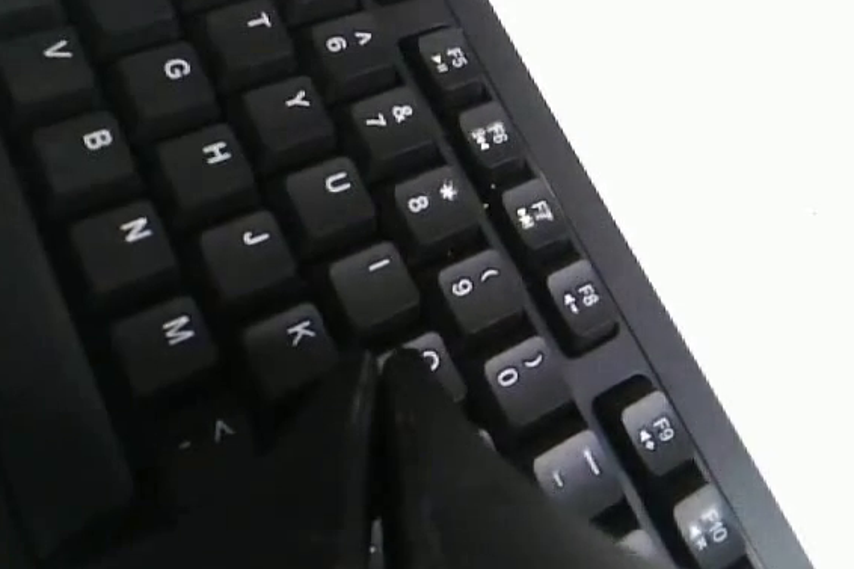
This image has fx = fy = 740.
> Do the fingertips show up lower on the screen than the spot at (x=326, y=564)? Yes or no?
no
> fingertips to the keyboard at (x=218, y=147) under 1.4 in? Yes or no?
no
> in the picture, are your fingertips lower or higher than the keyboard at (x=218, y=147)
lower
